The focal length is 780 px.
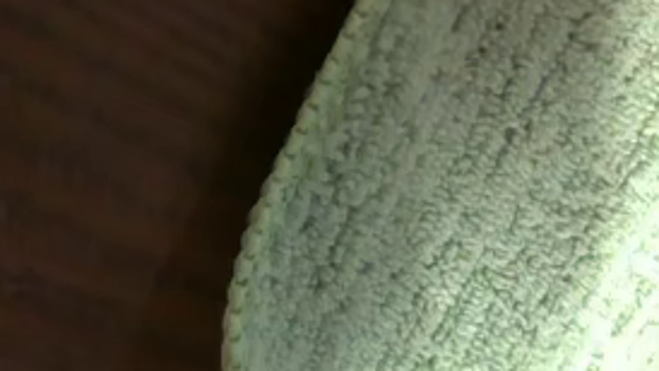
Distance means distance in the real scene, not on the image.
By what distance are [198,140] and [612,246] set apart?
0.072 meters

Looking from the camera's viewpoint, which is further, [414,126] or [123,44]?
[414,126]

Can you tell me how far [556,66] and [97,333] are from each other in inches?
2.69

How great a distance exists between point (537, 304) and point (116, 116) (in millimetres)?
72

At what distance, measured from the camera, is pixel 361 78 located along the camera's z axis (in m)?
0.093

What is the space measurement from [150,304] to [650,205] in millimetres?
80

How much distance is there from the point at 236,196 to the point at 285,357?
0.91 inches

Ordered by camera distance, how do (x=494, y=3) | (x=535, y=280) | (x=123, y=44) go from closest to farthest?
(x=123, y=44) < (x=494, y=3) < (x=535, y=280)

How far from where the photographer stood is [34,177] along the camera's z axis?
3.09 inches

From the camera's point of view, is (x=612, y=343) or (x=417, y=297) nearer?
(x=417, y=297)

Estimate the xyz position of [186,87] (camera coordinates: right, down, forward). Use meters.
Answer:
(-0.015, -0.010, 0.084)

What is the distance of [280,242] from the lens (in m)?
0.095

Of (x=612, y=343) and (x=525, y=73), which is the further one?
(x=612, y=343)

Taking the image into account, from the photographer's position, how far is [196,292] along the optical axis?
0.093 meters

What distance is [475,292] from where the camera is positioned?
0.372 ft

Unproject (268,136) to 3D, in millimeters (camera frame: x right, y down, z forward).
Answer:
(-7, -6, 91)

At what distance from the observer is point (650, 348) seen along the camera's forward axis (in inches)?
5.48

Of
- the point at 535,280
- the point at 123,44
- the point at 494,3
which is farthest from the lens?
the point at 535,280

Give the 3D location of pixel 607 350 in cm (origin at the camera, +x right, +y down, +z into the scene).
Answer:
(4.6, 2.8, 13.3)

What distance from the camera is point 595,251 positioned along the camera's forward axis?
0.124 metres

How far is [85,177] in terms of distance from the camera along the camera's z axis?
0.081 m

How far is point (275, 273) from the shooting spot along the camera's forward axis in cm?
9.5
